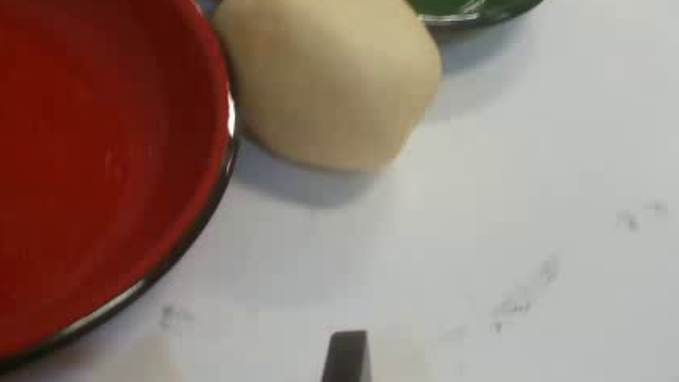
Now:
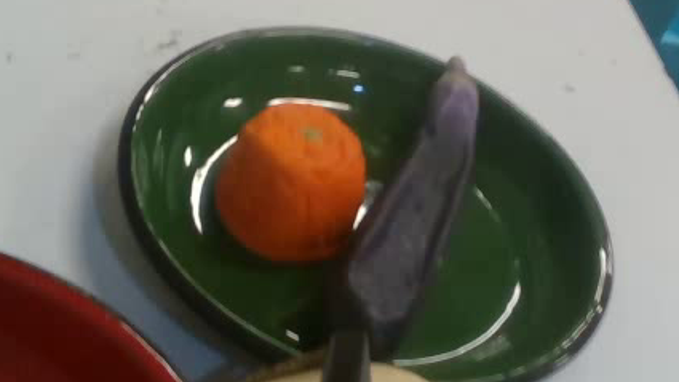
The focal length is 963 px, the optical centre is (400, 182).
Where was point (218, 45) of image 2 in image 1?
out of view
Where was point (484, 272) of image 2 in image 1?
out of view
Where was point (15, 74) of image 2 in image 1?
out of view
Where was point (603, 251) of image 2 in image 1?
out of view
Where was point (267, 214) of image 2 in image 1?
out of view
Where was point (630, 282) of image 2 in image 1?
out of view
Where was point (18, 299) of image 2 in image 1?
out of view
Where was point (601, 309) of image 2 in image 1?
out of view
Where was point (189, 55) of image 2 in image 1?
out of view
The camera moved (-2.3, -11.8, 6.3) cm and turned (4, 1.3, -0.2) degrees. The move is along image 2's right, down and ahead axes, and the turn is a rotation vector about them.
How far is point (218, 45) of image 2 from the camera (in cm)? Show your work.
In image 1: out of view, so can't triangulate
Estimated depth ≈ 46.0 cm
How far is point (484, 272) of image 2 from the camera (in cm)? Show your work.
In image 1: out of view, so can't triangulate
Estimated depth ≈ 44.9 cm
